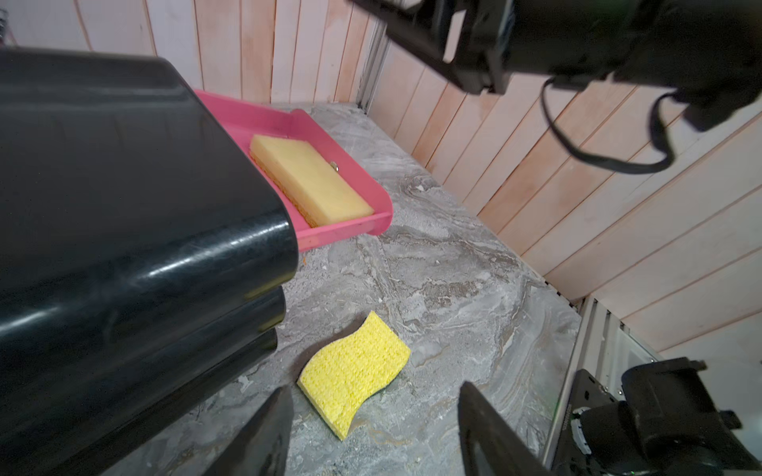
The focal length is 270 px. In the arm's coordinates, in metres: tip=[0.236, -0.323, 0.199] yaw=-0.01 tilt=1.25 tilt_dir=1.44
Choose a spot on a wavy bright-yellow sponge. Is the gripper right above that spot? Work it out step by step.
Wavy bright-yellow sponge: pixel (358, 364)
Going straight down, the gripper lands at: (297, 464)
Gap right in the picture ≈ 0.043 m
Gap up in the picture ≈ 0.075 m
Picture right, in the arm's axes = (cos(yaw), sin(yaw)) = (cos(-0.01), sin(-0.01)) = (1.000, -0.010)
Picture up, in the arm's axes = (-sin(yaw), cos(yaw)) = (0.010, 1.000)
Move = gap right * picture right + gap up * picture up = 0.043 * (1.000, -0.010) + 0.075 * (0.010, 1.000) = (0.044, 0.075) m
New position = tip + move = (0.236, -0.323) + (0.044, 0.075) = (0.280, -0.248) m
Length of the move = sqrt(0.044^2 + 0.075^2) = 0.087 m
Lined up (within 0.02 m)? 0.087 >= 0.02, so no
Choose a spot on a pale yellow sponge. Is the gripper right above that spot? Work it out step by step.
Pale yellow sponge: pixel (305, 177)
Going straight down, the gripper lands at: (297, 464)
Gap right in the picture ≈ -0.048 m (measured parallel to the ground, though from here the point appears right of the landing spot)
Gap up in the picture ≈ 0.166 m
Picture right, in the arm's axes = (cos(yaw), sin(yaw)) = (cos(-0.01), sin(-0.01)) = (1.000, -0.010)
Picture up, in the arm's axes = (-sin(yaw), cos(yaw)) = (0.010, 1.000)
Move = gap right * picture right + gap up * picture up = -0.048 * (1.000, -0.010) + 0.166 * (0.010, 1.000) = (-0.046, 0.166) m
New position = tip + move = (0.236, -0.323) + (-0.046, 0.166) = (0.190, -0.157) m
Length of the move = sqrt((-0.046)^2 + 0.166^2) = 0.172 m
Lined up (within 0.02 m)? 0.172 >= 0.02, so no
